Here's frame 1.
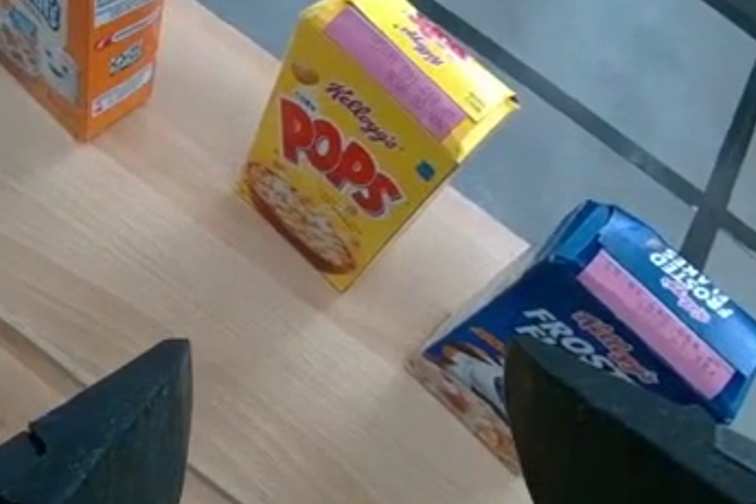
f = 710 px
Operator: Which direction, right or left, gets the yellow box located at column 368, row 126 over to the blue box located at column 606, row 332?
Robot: right
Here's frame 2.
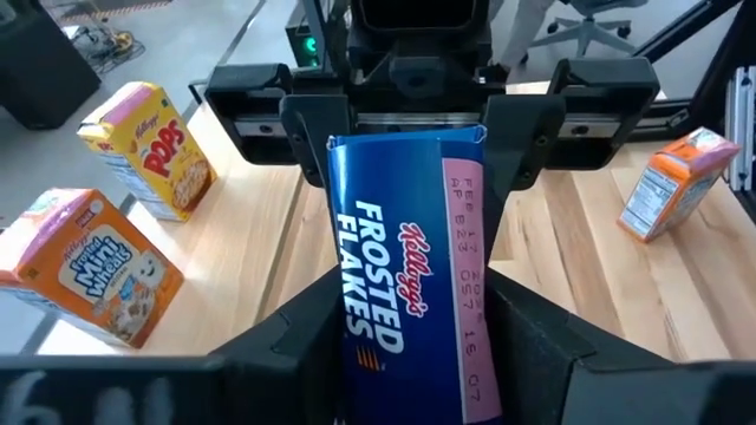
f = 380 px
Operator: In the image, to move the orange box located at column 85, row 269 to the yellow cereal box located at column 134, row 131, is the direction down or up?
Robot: up
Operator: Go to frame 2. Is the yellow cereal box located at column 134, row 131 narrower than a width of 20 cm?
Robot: Yes
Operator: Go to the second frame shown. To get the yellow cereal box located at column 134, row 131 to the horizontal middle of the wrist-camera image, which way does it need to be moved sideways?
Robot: right
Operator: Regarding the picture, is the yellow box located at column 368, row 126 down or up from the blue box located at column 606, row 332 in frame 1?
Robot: up
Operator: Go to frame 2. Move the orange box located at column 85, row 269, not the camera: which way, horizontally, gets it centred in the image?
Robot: right
